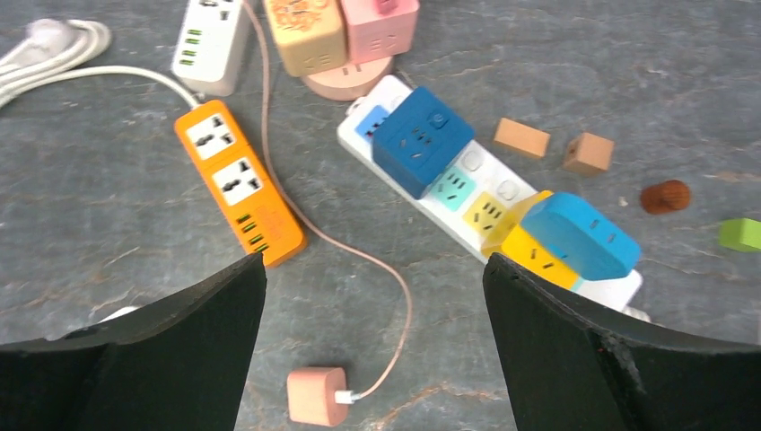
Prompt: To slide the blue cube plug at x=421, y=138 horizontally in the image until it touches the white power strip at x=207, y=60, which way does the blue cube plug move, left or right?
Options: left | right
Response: left

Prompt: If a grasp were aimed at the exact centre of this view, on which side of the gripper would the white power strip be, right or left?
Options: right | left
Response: left

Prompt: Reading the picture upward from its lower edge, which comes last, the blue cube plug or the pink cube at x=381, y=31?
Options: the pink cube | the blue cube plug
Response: the pink cube

